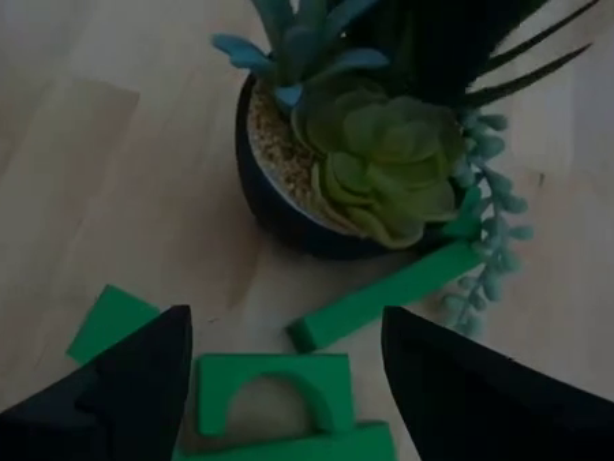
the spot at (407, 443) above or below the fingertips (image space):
Below
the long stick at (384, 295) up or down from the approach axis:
Down
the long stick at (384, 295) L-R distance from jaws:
Right 5.0 cm
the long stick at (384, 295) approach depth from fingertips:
8.3 cm
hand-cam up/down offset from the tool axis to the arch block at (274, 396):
Down 7.2 cm
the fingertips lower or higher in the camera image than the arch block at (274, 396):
Higher
